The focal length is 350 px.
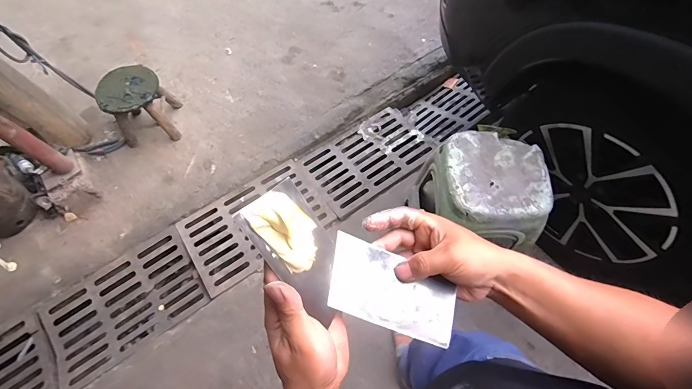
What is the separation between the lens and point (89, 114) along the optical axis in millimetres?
1816

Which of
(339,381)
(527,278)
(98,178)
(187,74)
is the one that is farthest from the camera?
(187,74)

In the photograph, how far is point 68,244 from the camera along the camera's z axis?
5.111 ft

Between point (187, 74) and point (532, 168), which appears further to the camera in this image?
point (187, 74)

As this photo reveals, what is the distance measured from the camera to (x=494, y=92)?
1232 millimetres

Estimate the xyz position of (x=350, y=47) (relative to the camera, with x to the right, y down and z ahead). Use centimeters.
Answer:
(2.7, -87.3, 206.0)

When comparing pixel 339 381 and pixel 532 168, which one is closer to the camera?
pixel 339 381

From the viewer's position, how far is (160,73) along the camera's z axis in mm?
2033

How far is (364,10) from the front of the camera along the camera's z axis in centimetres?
210.5

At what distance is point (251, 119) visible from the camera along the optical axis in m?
1.82

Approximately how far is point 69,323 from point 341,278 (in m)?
1.66

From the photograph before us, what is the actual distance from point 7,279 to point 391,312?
1.91 m

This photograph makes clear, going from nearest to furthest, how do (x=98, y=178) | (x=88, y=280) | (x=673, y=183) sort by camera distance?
(x=673, y=183), (x=88, y=280), (x=98, y=178)

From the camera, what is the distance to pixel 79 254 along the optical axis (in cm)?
152.7

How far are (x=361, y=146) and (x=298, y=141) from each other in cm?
32.9

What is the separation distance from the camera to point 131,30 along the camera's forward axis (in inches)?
87.08

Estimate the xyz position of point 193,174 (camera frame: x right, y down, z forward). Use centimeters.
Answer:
(-74.1, -9.7, 168.3)

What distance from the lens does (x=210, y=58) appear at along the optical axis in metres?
2.05

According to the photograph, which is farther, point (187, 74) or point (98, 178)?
point (187, 74)

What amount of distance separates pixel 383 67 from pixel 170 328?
1.69 meters

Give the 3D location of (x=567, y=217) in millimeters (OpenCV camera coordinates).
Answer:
(810, 84, 1268)

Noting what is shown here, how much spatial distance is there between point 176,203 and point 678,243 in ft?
6.07

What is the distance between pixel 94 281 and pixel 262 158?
0.90 meters
